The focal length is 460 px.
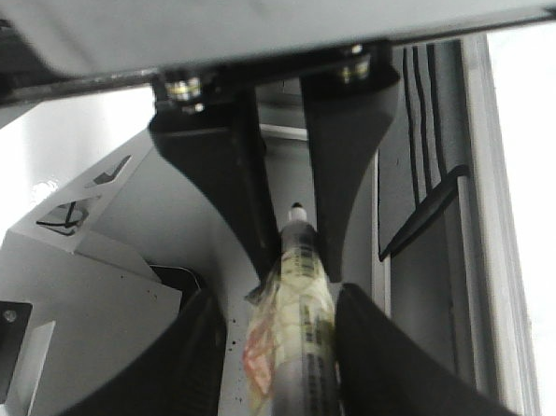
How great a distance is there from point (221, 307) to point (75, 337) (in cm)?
57.7

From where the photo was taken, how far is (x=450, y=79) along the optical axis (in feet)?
1.574

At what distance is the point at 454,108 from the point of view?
46.4 centimetres

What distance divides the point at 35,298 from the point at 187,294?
1.660 feet

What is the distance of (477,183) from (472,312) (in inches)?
4.96

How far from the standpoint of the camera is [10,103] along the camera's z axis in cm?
11.5

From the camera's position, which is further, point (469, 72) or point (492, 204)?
point (469, 72)

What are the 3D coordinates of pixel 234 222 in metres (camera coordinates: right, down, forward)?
(-0.013, 0.004, 0.131)

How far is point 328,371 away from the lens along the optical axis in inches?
4.01

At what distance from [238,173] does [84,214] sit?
48.3 cm

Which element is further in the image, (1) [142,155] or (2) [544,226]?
(1) [142,155]

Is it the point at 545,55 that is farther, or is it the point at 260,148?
the point at 545,55

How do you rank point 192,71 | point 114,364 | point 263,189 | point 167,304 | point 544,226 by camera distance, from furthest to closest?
point 167,304 > point 114,364 > point 544,226 > point 263,189 > point 192,71

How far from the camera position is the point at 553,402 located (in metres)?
0.252

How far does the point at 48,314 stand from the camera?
525 millimetres

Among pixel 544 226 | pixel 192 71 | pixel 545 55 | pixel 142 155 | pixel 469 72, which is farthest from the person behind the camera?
pixel 142 155

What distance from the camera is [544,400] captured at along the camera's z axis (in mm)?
256

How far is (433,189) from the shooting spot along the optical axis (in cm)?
50.4

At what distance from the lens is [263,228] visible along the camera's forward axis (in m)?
0.134

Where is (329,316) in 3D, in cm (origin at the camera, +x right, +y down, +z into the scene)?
(1.3, 2.8, 11.8)

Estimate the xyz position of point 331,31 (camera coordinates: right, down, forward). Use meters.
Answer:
(0.004, -0.014, 0.035)

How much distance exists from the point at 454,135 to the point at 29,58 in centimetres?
42.6
